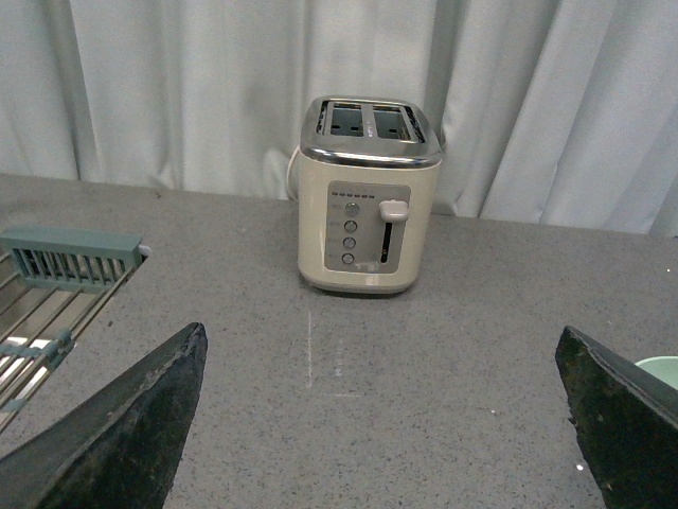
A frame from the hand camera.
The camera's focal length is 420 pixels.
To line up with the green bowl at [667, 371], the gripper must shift right.
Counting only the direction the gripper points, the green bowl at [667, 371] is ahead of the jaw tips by 19.5cm.
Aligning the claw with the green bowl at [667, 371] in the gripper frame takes 28.4cm to the right and 20.6cm down.
